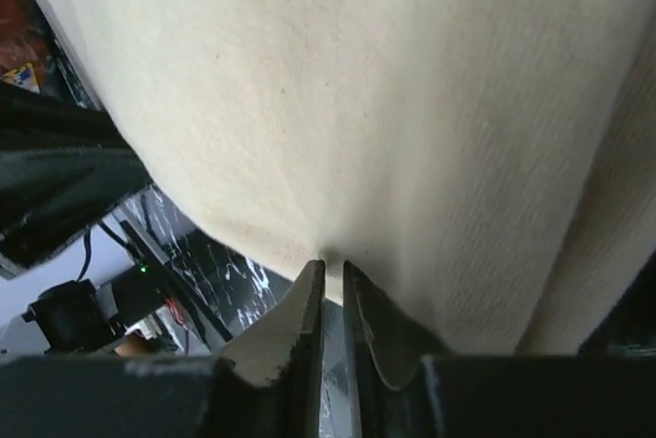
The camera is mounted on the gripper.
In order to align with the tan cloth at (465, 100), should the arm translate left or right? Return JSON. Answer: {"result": "right"}
